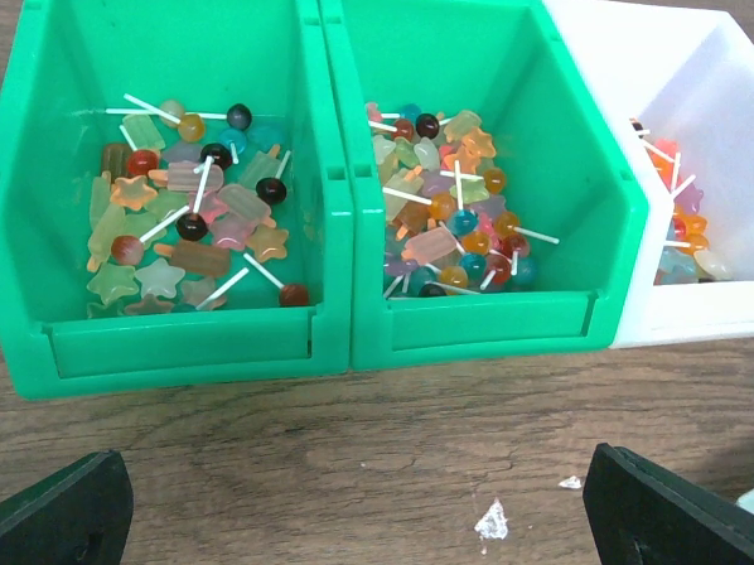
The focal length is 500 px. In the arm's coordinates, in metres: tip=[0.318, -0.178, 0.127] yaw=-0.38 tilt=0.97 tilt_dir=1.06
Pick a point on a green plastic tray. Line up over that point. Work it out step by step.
Green plastic tray: pixel (489, 54)
Where the gripper would land: (308, 531)
Gap right in the picture: about 0.086 m
Gap up in the picture: about 0.235 m
Picture right, in the arm's axes = (cos(yaw), sin(yaw)) = (cos(-0.38), sin(-0.38)) = (0.929, -0.371)
Picture up, in the arm's axes = (-sin(yaw), cos(yaw)) = (0.371, 0.929)
Move = gap right * picture right + gap up * picture up = 0.086 * (0.929, -0.371) + 0.235 * (0.371, 0.929) = (0.167, 0.186) m
Goal = tip + move = (0.318, -0.178) + (0.167, 0.186) = (0.485, 0.008) m
Length of the move = sqrt(0.167^2 + 0.186^2) = 0.250 m
Already lined up (within 0.02 m)? 0.250 >= 0.02, so no
